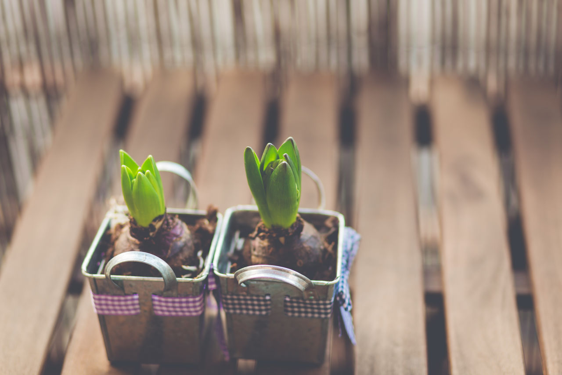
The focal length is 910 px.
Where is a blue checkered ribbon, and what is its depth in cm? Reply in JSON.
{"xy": [344, 281], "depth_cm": 67.9}
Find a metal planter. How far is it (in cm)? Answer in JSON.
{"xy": [276, 293], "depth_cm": 64.3}
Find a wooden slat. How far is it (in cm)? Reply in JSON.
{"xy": [387, 237], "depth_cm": 81.6}
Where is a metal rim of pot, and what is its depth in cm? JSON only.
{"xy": [148, 256], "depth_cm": 62.1}
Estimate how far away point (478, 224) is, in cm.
82.1
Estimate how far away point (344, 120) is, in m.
0.99
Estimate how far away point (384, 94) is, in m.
0.99
